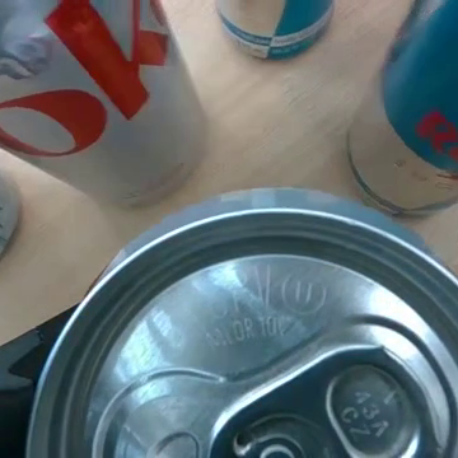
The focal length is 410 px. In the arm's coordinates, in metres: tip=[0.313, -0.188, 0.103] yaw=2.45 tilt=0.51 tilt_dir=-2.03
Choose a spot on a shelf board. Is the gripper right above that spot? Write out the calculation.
Shelf board: pixel (305, 115)
Going straight down, the gripper lands at: (279, 296)
Gap right in the picture ~ 0.010 m
Gap up in the picture ~ 0.077 m
Picture right, in the arm's axes = (cos(yaw), sin(yaw)) = (cos(2.45), sin(2.45)) = (-0.770, 0.638)
Picture up, in the arm's axes = (-sin(yaw), cos(yaw)) = (-0.638, -0.770)
Move = gap right * picture right + gap up * picture up = 0.010 * (-0.770, 0.638) + 0.077 * (-0.638, -0.770) = (-0.057, -0.053) m
New position = tip + move = (0.313, -0.188) + (-0.057, -0.053) = (0.256, -0.241) m
Distance to move = sqrt((-0.057)**2 + (-0.053)**2) = 0.078 m
Lined up (within 0.02 m)? 0.078 >= 0.02, so no
